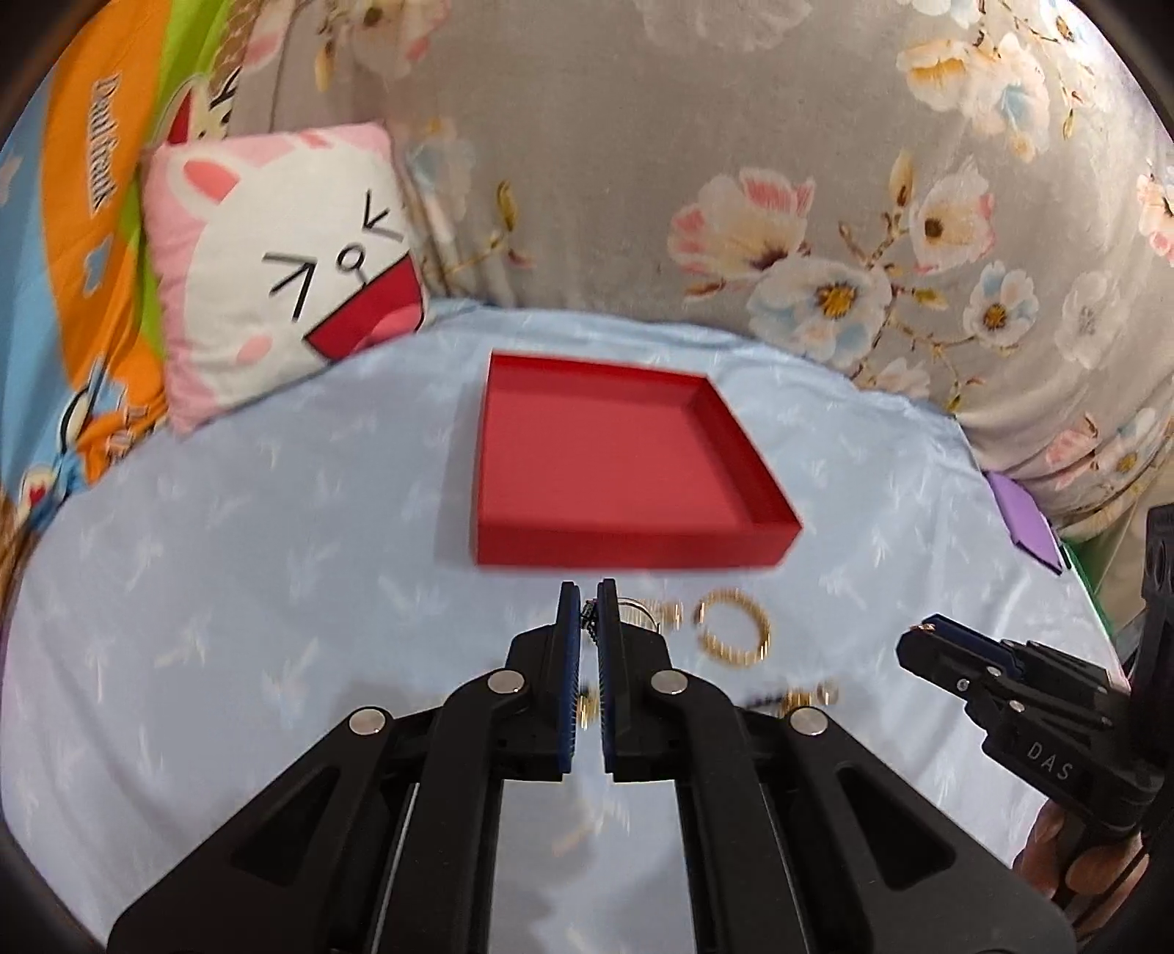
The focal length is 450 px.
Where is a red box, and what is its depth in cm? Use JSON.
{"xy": [605, 465], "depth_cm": 41.1}
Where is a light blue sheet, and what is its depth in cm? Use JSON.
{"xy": [287, 574], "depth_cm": 25.2}
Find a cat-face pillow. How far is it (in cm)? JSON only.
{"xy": [283, 263], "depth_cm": 34.4}
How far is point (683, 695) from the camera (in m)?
0.070
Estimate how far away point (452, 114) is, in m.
0.419
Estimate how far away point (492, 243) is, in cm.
55.5
